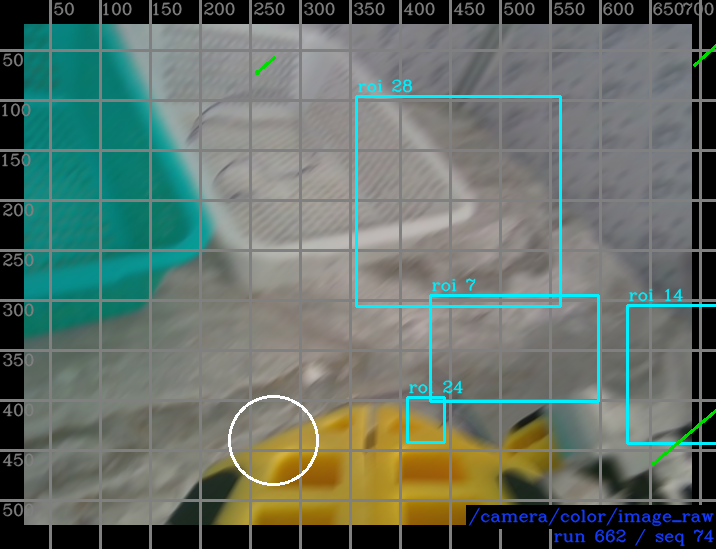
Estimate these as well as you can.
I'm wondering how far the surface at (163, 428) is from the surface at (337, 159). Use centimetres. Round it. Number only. 38
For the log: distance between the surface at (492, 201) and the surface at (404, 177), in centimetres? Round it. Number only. 23
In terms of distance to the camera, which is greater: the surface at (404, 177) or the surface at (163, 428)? surface at (404, 177)
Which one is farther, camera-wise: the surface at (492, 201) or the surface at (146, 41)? surface at (492, 201)
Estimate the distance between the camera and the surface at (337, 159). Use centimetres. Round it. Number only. 54
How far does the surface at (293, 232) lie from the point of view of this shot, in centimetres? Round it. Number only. 44
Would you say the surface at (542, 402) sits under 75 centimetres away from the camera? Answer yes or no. Yes
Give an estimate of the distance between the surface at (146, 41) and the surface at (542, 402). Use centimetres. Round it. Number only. 56
